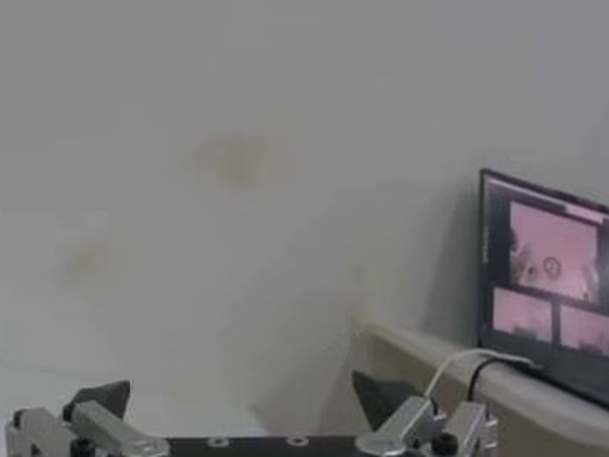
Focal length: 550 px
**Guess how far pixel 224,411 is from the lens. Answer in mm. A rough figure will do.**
About 710 millimetres

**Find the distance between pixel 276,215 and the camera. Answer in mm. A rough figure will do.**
About 745 millimetres

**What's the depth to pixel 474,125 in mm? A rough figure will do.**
About 850 millimetres

